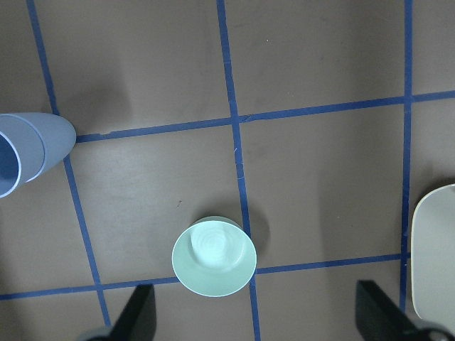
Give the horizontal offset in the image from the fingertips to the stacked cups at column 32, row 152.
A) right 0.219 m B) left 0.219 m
B) left 0.219 m

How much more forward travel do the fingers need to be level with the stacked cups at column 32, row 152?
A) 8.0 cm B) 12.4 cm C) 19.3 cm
C) 19.3 cm

